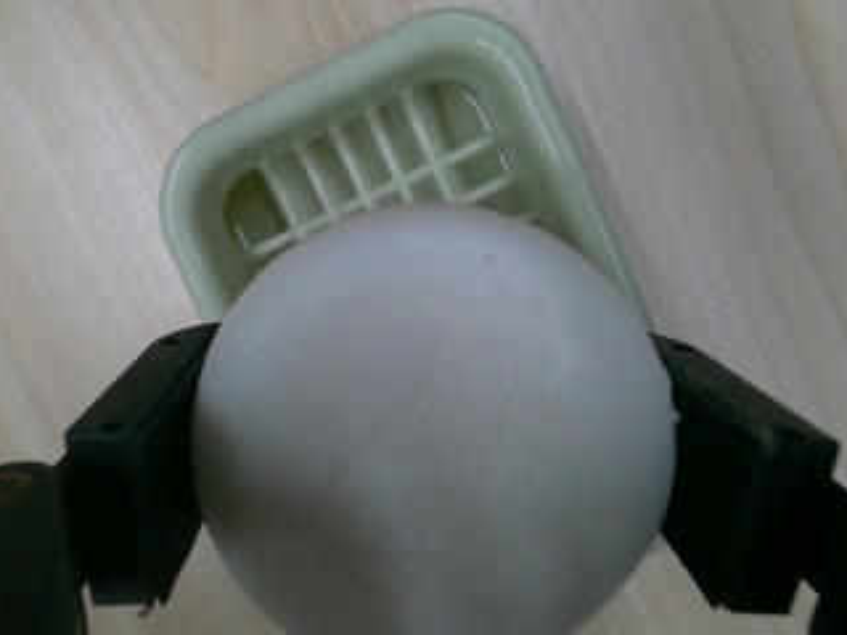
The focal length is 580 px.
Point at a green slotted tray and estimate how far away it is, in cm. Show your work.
Position in the image: (197, 186)
Edge pixels: (174, 161), (587, 171)
Size in pixels = √((587 − 174)² + (171 − 161)²) = 413 px
Real size ≈ 8.1 cm
Distance = focal length × real size / size in pixels = 580 × 8.1 / 413 = 11.4 cm
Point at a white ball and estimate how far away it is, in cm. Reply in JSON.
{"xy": [435, 424], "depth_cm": 6.8}
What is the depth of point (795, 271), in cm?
14.1
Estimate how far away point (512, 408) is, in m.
0.067
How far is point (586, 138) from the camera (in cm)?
14.1
